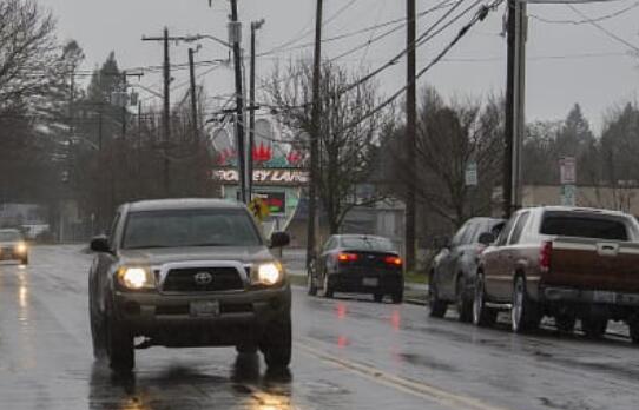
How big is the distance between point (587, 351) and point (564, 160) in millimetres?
13428

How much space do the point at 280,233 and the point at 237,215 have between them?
0.89 metres

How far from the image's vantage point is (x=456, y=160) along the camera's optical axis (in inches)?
2330

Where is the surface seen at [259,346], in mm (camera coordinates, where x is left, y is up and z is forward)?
(625, -1483, 18883)

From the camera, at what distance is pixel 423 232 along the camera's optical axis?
8031 centimetres

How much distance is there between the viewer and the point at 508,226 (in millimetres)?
30083

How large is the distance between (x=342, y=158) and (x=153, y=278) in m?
45.4

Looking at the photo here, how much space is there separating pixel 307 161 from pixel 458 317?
1422 inches

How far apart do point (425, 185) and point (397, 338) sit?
40764 mm

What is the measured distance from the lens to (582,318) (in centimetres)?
2783

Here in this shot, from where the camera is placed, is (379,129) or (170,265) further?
(379,129)

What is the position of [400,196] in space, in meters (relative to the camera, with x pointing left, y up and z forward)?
(-3.27, 0.37, 73.48)

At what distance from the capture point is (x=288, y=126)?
2816 inches

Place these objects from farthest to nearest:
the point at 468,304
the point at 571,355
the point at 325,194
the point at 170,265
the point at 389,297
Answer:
the point at 325,194, the point at 389,297, the point at 468,304, the point at 571,355, the point at 170,265

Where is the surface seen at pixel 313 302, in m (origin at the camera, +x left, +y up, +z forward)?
(0.15, -2.16, 40.25)

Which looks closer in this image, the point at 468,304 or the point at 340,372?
the point at 340,372

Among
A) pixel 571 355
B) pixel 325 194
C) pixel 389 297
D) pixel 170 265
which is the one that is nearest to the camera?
pixel 170 265

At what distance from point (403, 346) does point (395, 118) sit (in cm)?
4753

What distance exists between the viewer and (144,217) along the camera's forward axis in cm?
1984

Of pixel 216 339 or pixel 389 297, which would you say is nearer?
pixel 216 339

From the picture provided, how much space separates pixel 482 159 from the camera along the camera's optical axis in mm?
63619

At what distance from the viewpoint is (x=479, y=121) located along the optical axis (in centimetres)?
6940

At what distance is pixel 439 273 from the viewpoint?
3378 cm
